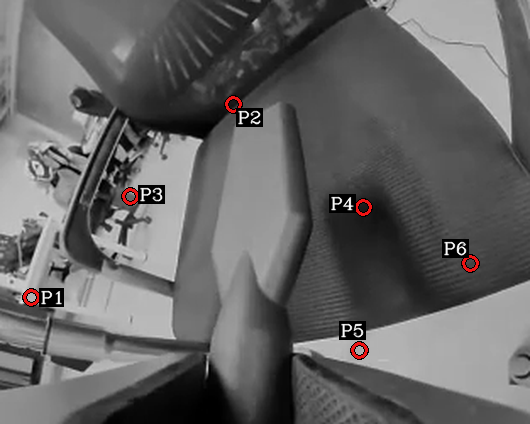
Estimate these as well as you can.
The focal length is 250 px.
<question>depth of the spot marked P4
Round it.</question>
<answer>10 in</answer>
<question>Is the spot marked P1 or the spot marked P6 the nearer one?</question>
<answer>the spot marked P6</answer>
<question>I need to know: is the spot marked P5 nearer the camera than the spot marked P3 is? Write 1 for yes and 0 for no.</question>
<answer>1</answer>
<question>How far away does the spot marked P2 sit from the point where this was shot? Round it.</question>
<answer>21 in</answer>
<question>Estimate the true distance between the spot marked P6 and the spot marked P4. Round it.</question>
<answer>4 in</answer>
